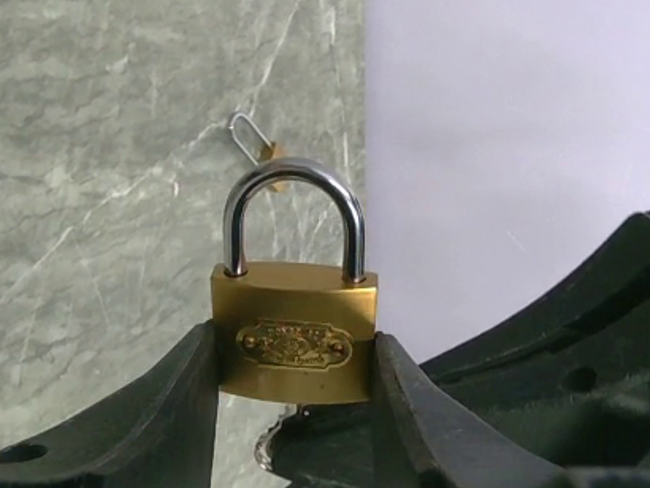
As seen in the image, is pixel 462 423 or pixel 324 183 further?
pixel 324 183

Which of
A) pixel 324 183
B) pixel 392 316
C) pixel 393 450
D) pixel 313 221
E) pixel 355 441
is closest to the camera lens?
pixel 393 450

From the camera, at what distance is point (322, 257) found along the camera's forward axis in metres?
0.575

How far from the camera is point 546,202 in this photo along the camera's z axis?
0.585m

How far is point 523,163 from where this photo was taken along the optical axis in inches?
23.19

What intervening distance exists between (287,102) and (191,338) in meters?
0.398

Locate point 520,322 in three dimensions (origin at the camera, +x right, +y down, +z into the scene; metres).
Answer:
(0.054, 0.022, 0.171)

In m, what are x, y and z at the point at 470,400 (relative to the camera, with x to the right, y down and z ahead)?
(0.036, 0.039, 0.154)

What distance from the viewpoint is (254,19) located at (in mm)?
464

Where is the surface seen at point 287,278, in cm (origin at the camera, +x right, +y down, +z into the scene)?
(-0.8, 0.8, 13.7)

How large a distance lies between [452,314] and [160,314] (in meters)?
0.347

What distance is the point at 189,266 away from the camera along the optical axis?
0.426 metres

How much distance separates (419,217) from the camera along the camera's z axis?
0.649 meters

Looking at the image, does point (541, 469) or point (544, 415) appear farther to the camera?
point (544, 415)

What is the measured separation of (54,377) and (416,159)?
0.417 meters

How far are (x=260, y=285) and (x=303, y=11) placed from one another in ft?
1.415

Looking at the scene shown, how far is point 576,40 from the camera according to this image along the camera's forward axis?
0.548m

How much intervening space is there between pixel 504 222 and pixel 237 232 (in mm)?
517

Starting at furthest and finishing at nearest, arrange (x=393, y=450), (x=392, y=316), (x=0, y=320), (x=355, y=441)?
1. (x=392, y=316)
2. (x=0, y=320)
3. (x=355, y=441)
4. (x=393, y=450)

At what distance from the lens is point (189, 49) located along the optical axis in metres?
0.411

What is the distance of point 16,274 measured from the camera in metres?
0.319

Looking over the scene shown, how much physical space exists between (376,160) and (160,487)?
59.3 centimetres

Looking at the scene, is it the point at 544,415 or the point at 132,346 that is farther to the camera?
the point at 132,346
